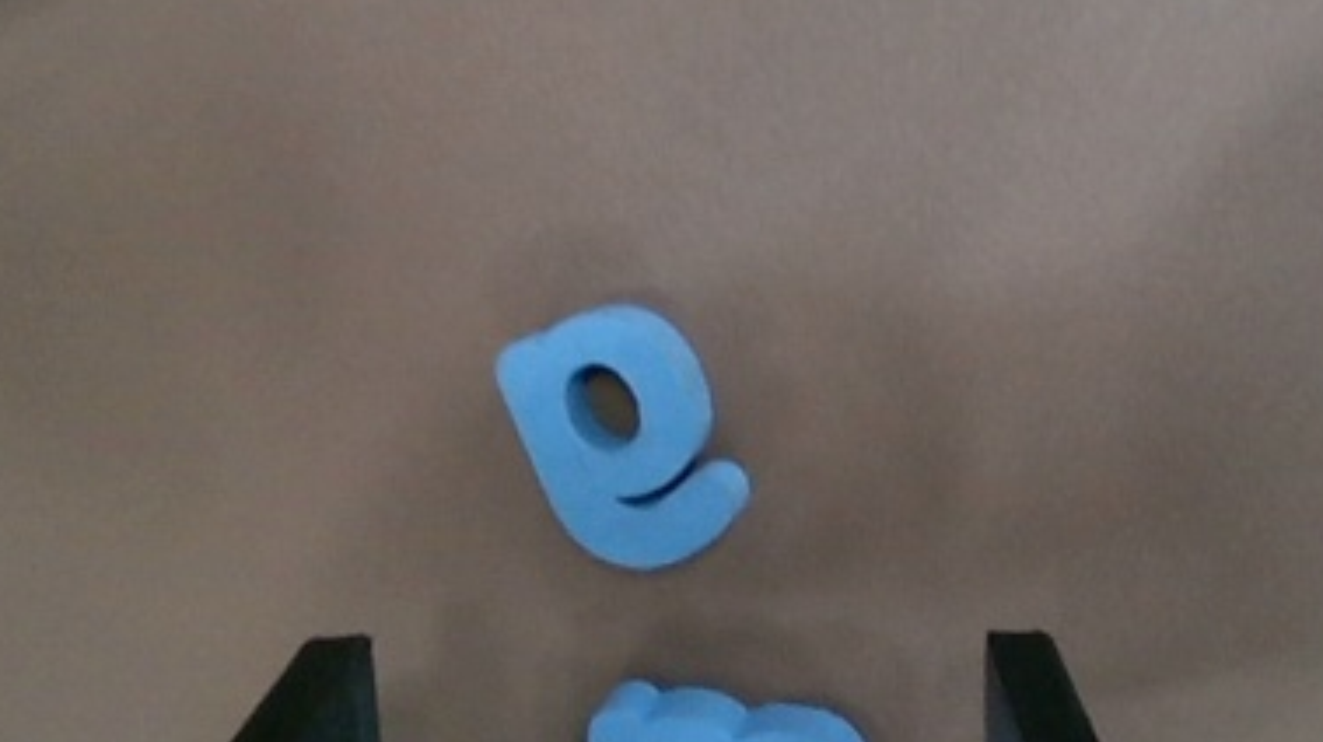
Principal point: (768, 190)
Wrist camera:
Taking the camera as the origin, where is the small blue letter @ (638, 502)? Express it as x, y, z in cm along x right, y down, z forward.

[-1.6, 3.9, 17.1]

